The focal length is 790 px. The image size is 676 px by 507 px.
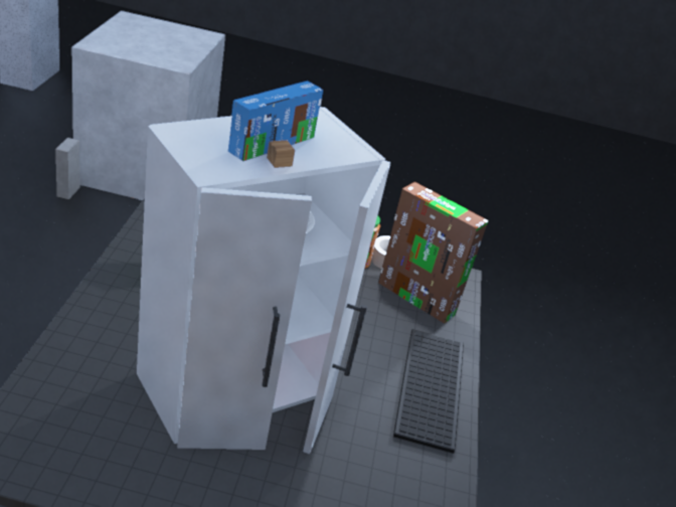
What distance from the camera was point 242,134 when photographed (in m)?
1.27

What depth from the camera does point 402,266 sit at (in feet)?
6.62

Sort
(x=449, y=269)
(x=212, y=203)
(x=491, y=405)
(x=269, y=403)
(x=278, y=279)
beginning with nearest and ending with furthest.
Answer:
1. (x=212, y=203)
2. (x=278, y=279)
3. (x=269, y=403)
4. (x=449, y=269)
5. (x=491, y=405)

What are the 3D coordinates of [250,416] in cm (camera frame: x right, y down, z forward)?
(-16.6, 31.3, 149.7)

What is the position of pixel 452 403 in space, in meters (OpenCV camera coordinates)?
(0.252, 0.332, 1.743)

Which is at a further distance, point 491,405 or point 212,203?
point 491,405

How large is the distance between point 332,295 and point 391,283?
48.2 cm

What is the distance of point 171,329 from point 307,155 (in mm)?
403

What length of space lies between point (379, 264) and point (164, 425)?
2.647 ft

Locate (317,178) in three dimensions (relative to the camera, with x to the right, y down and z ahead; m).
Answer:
(-0.041, -0.150, 1.572)

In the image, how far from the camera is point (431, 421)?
1.69m

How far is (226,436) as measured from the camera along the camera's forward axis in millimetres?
1519

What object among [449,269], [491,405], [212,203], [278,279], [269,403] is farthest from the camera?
[491,405]

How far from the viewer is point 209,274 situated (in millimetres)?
1286

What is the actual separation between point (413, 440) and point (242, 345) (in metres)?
0.47

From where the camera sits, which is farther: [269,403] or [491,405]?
[491,405]

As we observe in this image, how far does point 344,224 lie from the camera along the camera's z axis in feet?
4.98

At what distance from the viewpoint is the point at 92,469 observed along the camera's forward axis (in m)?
1.45

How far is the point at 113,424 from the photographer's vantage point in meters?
1.54

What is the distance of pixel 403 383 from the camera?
1771 mm

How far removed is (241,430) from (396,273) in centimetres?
68.8

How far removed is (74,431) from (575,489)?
1.75 meters

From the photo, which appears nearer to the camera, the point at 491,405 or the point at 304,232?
the point at 304,232
